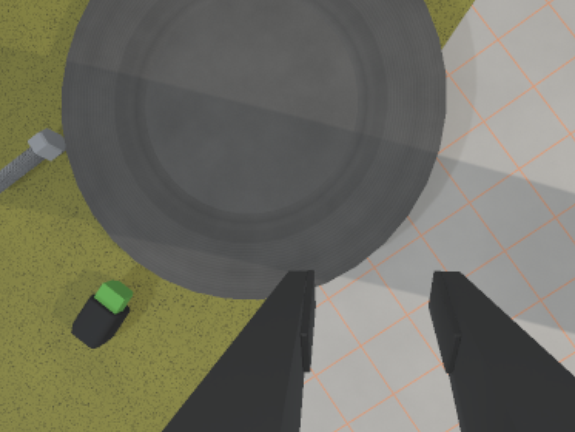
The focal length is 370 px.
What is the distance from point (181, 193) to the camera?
271mm

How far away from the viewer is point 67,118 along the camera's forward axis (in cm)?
27.7

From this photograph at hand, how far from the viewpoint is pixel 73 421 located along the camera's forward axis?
313 millimetres

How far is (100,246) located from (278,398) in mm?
258

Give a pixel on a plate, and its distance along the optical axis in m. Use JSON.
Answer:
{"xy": [253, 97], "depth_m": 0.252}

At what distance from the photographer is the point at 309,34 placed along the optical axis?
0.238 m

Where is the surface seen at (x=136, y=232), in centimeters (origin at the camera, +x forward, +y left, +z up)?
(27.2, 10.0, -0.9)

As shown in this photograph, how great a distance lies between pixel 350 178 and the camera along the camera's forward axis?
236mm

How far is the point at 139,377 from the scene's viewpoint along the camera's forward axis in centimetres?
29.6

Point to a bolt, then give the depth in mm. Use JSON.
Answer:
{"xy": [26, 162], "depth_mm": 289}

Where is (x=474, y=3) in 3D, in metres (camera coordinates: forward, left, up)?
(0.213, -0.122, 0.138)

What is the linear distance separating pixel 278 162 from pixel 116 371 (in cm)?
19.3

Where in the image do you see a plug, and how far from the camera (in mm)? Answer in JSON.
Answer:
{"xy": [102, 313], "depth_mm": 277}

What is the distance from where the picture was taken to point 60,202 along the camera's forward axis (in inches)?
11.87

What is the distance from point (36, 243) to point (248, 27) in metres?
0.225

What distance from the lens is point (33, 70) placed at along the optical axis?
0.299 m
